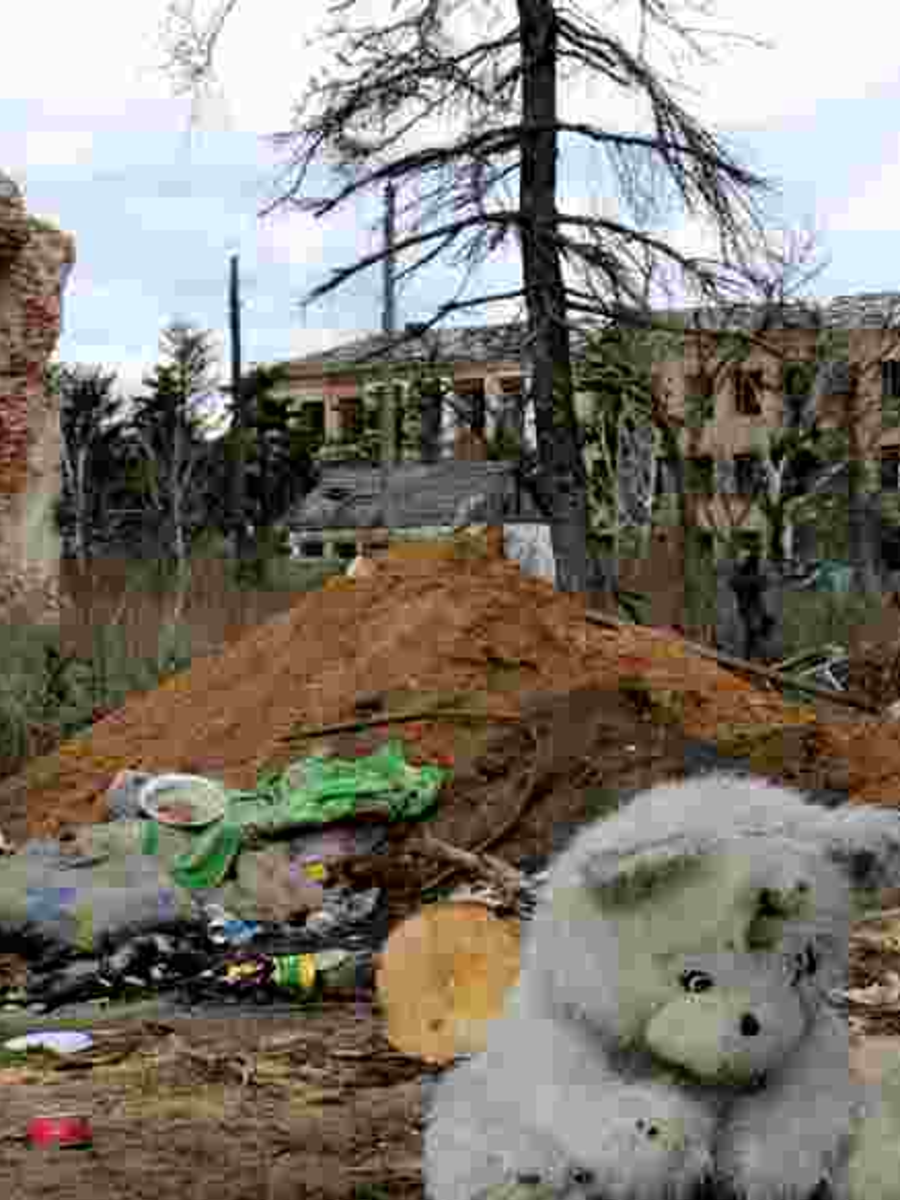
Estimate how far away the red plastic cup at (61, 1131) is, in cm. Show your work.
Edges: (23, 1131), (91, 1131)
Physical span ≈ 16.5 cm
Span in the image = 91 − 23 = 68 px
Focal length ≈ 2540 px
Depth = focal length × physical span ÷ span in the image = 2540 × 16.5 ÷ 68 = 616.3 cm
